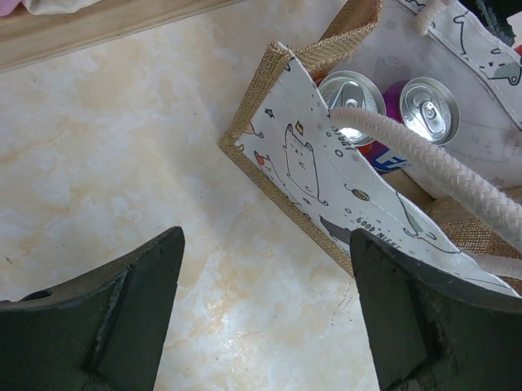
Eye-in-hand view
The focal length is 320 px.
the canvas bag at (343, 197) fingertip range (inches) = 2.9
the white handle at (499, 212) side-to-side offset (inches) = 2.6 right
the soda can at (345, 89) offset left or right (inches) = 2.1 right
